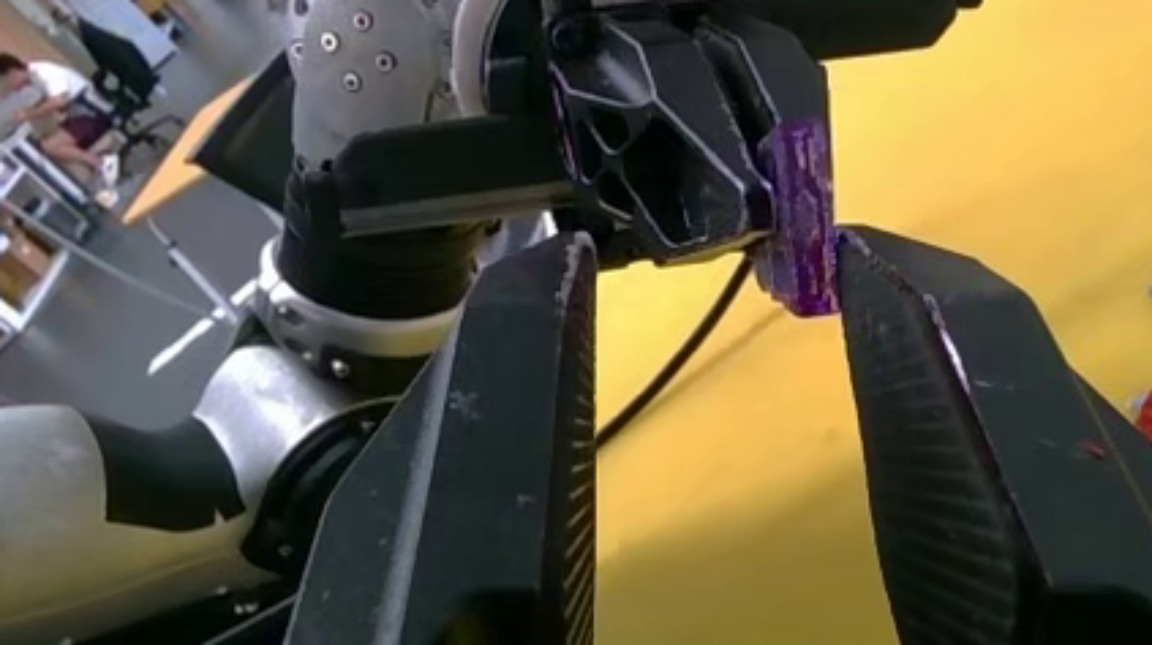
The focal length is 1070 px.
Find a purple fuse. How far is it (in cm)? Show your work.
Position in the image: (796, 259)
Edges: (790, 124), (797, 314)
Size in the image = sqrt((797 - 790)^2 + (314 - 124)^2) = 190 px
Real size: about 1.8 cm
Depth = focal length * real size / size in the image = 1070 * 1.8 / 190 = 10.1 cm
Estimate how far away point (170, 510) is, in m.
0.303
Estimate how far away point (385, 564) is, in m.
0.061
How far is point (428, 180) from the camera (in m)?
0.174
